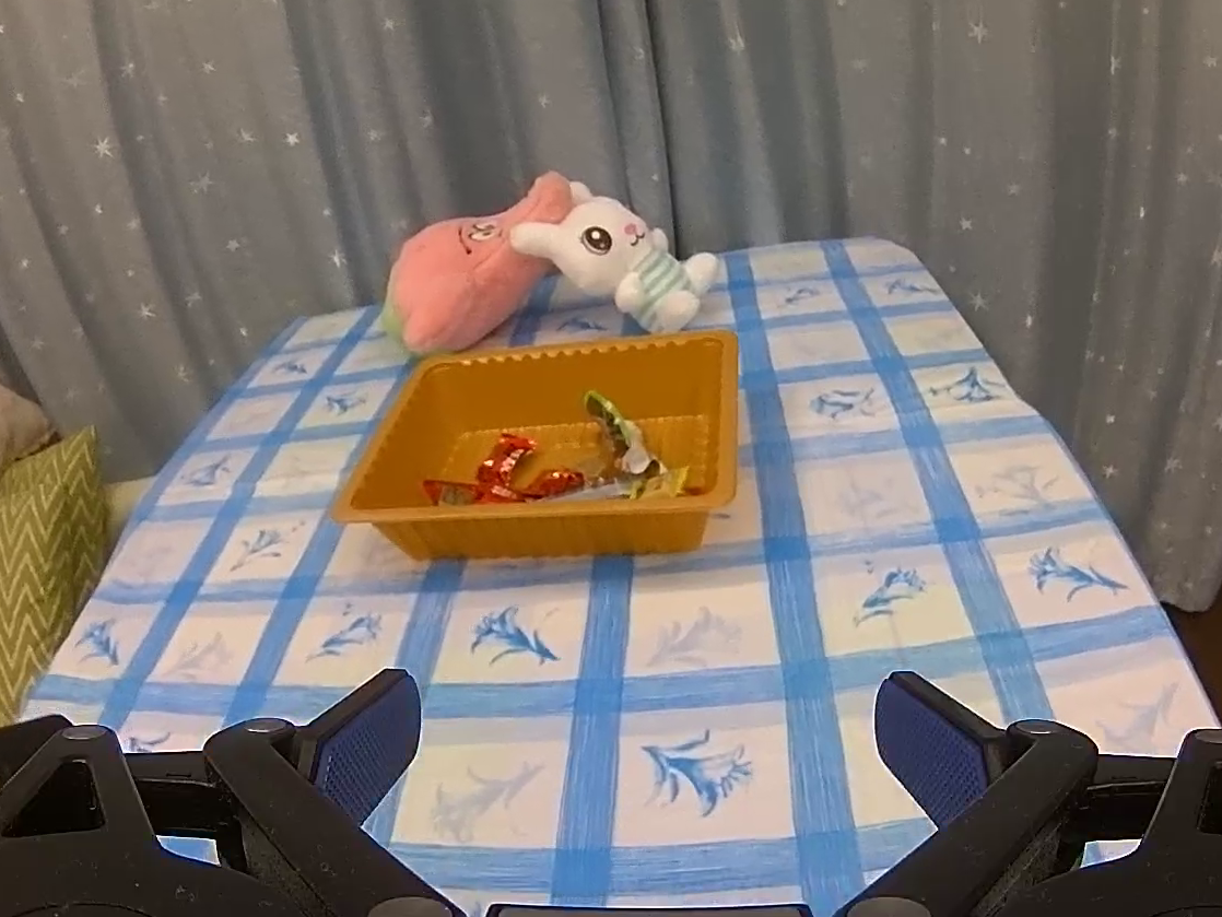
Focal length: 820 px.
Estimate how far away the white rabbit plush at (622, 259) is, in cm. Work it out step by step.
True size ~ 15.5 cm
Endpoints: (558, 223), (699, 303)
Apparent size = sqrt((699 - 558)**2 + (303 - 223)**2) = 162 px
Distance from the camera = focal length * true size / apparent size = 820 * 15.5 / 162 = 78.5 cm
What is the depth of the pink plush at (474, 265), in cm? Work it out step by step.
True size ~ 23.9 cm
Endpoints: (390, 332), (578, 184)
Apparent size = sqrt((578 - 390)**2 + (332 - 184)**2) = 239 px
Distance from the camera = focal length * true size / apparent size = 820 * 23.9 / 239 = 82.0 cm
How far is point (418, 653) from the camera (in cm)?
49.9
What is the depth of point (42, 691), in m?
0.49
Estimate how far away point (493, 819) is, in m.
0.39
